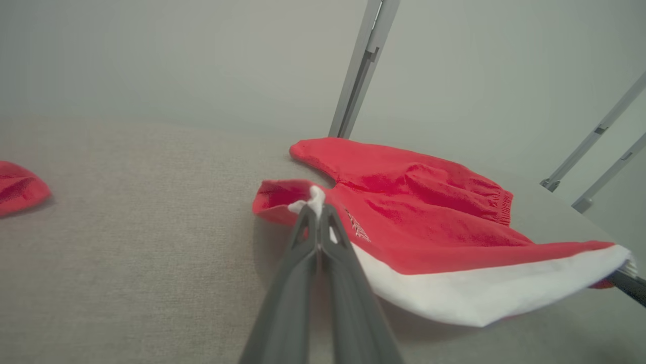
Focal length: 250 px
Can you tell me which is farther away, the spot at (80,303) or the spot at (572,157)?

the spot at (572,157)

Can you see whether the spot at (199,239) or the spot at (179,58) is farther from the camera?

the spot at (179,58)

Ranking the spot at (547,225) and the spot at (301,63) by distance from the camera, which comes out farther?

the spot at (301,63)

